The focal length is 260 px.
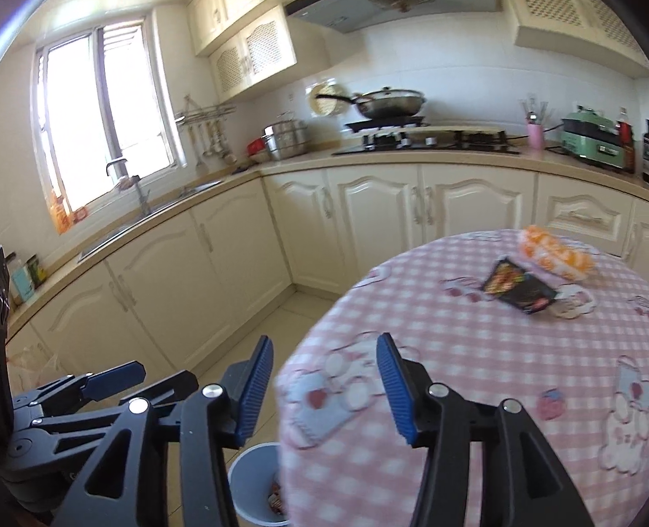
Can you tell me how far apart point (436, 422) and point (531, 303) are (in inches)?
9.49

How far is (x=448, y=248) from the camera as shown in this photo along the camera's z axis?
0.372 meters

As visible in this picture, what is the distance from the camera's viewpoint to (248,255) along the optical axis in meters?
1.307

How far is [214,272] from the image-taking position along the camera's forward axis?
3.779 feet

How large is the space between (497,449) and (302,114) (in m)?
1.884

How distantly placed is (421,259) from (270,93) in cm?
186.0

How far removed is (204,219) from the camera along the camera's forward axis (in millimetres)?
1064

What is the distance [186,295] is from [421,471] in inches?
44.94

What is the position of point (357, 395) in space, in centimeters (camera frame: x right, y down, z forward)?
(2.8, 11.0, 19.7)

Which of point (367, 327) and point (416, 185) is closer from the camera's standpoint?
point (367, 327)

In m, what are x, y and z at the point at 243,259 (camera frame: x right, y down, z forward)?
(-0.410, -0.025, 1.283)

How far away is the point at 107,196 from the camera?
1098 millimetres

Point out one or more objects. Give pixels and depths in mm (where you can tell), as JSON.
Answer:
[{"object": "packet", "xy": [557, 253]}, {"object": "wrapper", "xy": [519, 287], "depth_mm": 234}, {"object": "wok", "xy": [389, 103], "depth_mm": 937}, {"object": "bin", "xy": [258, 483], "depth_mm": 562}, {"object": "sink", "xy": [147, 214]}]

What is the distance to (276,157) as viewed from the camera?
5.035 ft

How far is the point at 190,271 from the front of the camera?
3.422ft

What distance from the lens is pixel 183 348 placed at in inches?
41.12

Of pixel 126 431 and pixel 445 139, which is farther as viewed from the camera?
pixel 445 139

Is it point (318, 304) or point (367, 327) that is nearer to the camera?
point (367, 327)
